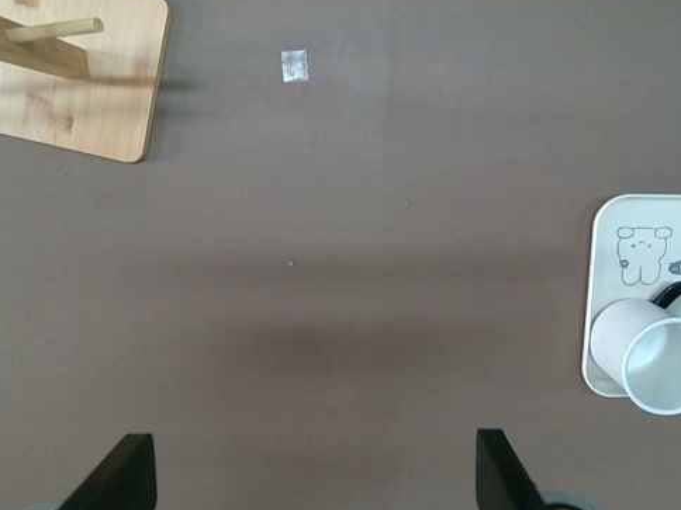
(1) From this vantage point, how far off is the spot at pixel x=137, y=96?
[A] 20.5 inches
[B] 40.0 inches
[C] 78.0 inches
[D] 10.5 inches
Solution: [A] 20.5 inches
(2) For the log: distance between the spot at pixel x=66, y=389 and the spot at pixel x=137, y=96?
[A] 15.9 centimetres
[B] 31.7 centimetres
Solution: [B] 31.7 centimetres
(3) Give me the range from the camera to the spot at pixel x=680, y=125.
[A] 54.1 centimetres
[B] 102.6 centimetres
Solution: [A] 54.1 centimetres
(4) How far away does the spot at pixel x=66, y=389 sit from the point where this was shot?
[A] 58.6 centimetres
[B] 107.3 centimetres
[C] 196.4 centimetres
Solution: [A] 58.6 centimetres
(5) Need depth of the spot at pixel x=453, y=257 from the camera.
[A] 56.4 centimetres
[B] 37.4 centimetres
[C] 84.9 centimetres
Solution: [A] 56.4 centimetres
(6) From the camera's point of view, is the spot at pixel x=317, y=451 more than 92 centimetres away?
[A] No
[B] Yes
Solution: [A] No
